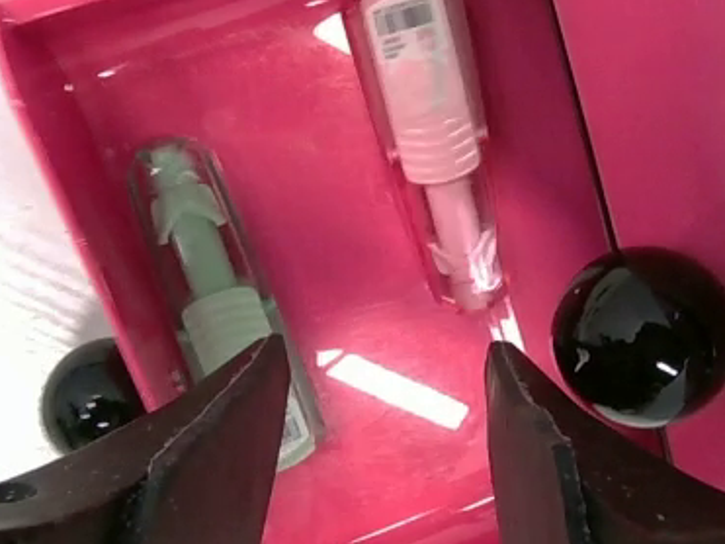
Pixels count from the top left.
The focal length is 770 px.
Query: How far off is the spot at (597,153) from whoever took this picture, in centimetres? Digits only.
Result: 13.9
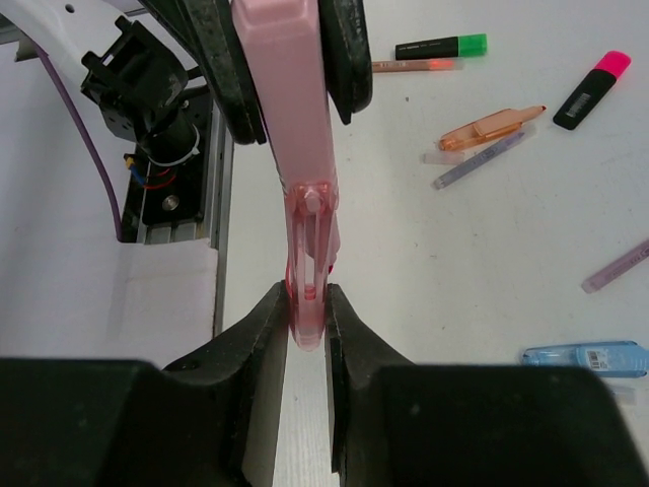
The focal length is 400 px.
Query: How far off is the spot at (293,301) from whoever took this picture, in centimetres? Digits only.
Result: 12.5
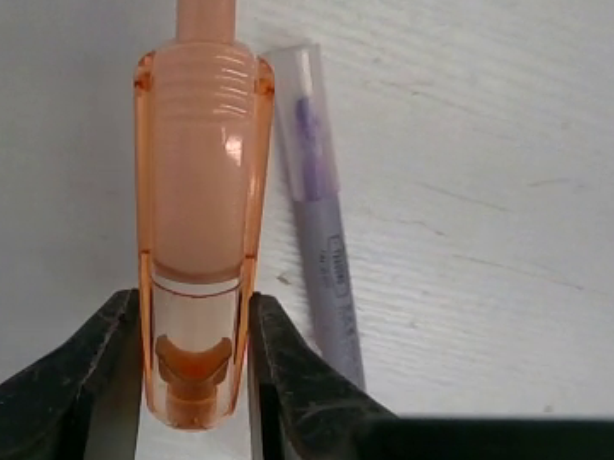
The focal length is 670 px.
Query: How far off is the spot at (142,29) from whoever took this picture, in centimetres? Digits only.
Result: 16.3
